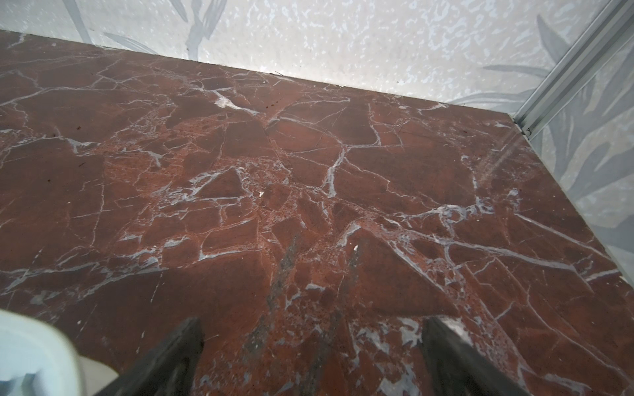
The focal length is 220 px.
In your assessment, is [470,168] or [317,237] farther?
[470,168]

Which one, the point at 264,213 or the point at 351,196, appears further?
the point at 351,196

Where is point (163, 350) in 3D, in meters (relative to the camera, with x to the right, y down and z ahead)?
(-0.048, 0.047, 0.073)

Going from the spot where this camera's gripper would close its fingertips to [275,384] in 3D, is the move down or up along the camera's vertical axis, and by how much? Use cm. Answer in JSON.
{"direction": "down", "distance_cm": 5.5}

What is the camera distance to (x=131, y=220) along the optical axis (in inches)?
7.57

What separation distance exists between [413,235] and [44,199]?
334 millimetres

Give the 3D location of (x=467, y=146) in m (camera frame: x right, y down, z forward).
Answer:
(0.213, -0.067, 0.300)

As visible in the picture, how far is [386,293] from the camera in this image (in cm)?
17.4

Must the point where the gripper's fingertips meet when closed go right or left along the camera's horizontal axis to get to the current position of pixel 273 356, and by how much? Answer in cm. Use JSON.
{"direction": "left", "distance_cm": 2.2}

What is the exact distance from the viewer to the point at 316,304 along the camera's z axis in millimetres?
165

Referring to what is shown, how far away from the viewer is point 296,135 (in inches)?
11.10

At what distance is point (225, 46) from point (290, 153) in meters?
0.272

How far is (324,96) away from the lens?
346mm

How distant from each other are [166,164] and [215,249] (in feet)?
0.375

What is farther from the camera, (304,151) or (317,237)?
(304,151)

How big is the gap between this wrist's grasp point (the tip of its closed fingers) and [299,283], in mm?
80

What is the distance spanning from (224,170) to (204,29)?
0.294m

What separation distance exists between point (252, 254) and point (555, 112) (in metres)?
0.504

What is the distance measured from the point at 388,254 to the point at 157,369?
0.171 m

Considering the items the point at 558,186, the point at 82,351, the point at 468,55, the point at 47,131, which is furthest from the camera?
the point at 468,55

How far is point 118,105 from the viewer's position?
0.287 metres

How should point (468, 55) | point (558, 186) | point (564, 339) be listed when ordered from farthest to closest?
point (468, 55)
point (558, 186)
point (564, 339)

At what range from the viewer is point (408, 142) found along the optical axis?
0.965 ft

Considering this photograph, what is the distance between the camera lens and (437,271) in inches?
7.45

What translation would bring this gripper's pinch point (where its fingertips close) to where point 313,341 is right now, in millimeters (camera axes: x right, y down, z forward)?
(4, 39, 56)

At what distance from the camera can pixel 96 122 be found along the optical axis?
0.865 feet

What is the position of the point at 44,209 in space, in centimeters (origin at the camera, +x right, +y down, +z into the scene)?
(-22.7, 0.8, 19.1)
